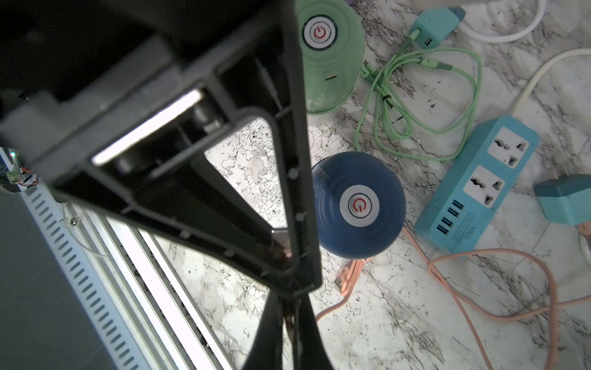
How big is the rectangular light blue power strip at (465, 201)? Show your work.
Physical size ≈ 16.5 cm
Edges: (437, 247), (517, 119)
Apparent size = √((517 − 437)² + (247 − 119)²) = 151 px
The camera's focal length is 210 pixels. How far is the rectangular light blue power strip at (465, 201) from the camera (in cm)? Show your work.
Depth = focal length × physical size / apparent size = 210 × 16.5 / 151 = 22.9 cm
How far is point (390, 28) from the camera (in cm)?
28.4
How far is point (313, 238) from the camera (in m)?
0.067
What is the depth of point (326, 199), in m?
0.153
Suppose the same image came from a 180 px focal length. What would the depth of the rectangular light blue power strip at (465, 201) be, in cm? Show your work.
Depth = focal length × physical size / apparent size = 180 × 16.5 / 151 = 19.7 cm
